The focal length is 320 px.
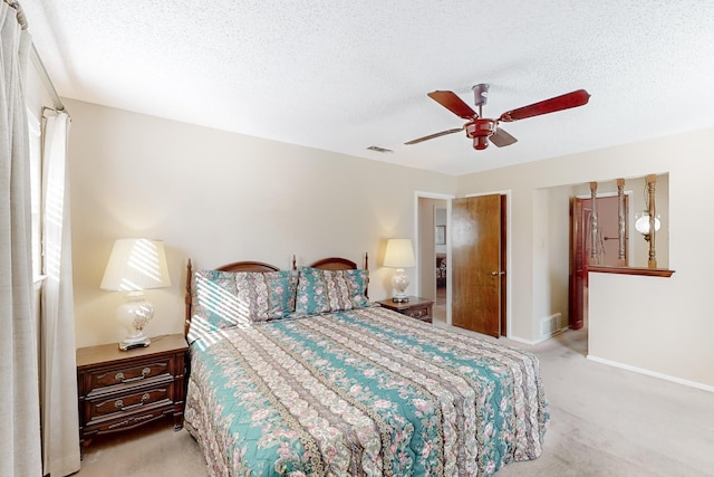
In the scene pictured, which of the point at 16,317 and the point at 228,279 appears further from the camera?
the point at 228,279

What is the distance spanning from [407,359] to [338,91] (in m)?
1.88

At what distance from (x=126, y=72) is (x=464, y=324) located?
188 inches

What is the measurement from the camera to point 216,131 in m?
3.06

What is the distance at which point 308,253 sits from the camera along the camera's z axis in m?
3.60

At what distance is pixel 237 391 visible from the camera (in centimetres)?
164

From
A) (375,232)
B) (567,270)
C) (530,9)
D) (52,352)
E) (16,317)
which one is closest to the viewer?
(16,317)

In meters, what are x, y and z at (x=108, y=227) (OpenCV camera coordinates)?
(-1.98, -0.09, 2.55)

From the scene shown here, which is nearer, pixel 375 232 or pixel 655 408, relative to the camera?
pixel 655 408

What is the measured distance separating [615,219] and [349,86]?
19.9 ft

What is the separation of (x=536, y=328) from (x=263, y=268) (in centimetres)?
363

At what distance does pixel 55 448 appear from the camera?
187cm

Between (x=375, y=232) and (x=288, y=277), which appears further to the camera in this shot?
(x=375, y=232)

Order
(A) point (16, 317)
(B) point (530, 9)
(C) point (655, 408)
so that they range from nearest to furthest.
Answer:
(A) point (16, 317) < (B) point (530, 9) < (C) point (655, 408)

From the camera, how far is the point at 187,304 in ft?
9.20

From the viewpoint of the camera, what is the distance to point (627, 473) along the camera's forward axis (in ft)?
6.39

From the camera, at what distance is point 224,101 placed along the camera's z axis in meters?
2.45

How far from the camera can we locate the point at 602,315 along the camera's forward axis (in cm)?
370

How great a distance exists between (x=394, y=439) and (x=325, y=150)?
121 inches

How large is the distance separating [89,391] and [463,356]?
242 cm

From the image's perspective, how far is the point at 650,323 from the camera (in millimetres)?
3338

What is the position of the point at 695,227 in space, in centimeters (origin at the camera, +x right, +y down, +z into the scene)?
(322, -11, 305)

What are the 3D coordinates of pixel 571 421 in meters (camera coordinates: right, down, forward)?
(1.67, 1.42, 2.49)
